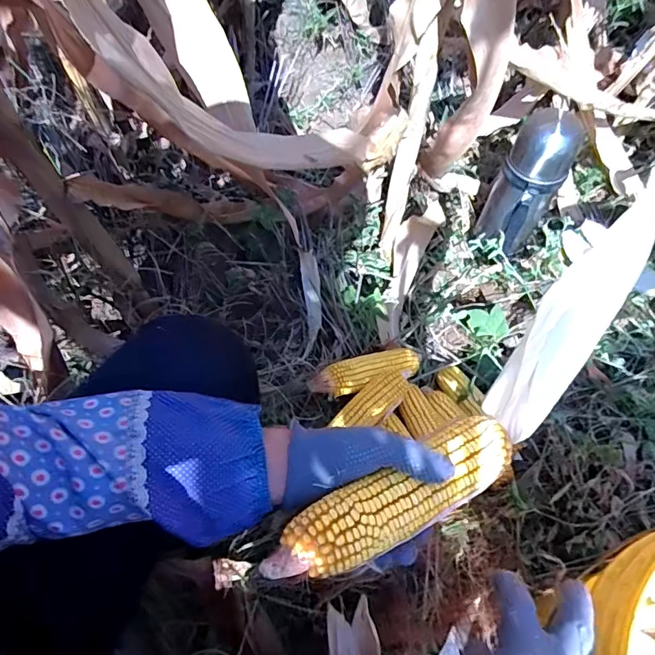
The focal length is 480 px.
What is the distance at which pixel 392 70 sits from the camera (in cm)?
58.6

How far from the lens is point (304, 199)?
2.718ft

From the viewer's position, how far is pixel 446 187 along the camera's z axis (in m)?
0.887

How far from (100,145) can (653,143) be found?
1116mm

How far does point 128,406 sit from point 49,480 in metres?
0.064

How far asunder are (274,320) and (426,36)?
1.642ft

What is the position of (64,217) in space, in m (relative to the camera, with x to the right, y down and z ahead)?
(-0.289, -0.121, 0.530)

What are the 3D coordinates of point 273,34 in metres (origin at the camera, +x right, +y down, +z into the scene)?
(-0.144, -0.782, 1.289)

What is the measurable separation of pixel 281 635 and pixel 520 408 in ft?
1.484

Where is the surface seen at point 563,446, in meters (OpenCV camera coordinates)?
(0.336, 0.170, 0.688)

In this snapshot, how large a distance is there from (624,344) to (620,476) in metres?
0.212

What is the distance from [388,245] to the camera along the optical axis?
884 mm

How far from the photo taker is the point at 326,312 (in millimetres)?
791

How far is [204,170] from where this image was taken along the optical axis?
1.045 meters

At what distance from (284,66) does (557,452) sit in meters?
1.081

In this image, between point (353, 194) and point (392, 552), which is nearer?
point (392, 552)

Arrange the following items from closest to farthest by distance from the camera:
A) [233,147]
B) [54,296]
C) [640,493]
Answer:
1. [233,147]
2. [54,296]
3. [640,493]

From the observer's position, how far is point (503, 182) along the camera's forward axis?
30.21 inches

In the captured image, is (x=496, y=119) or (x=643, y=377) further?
(x=496, y=119)

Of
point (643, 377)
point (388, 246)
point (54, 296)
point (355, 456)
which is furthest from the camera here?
point (388, 246)

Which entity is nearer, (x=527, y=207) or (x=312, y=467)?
(x=312, y=467)

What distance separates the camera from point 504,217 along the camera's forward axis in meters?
0.799

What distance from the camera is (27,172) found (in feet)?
1.569
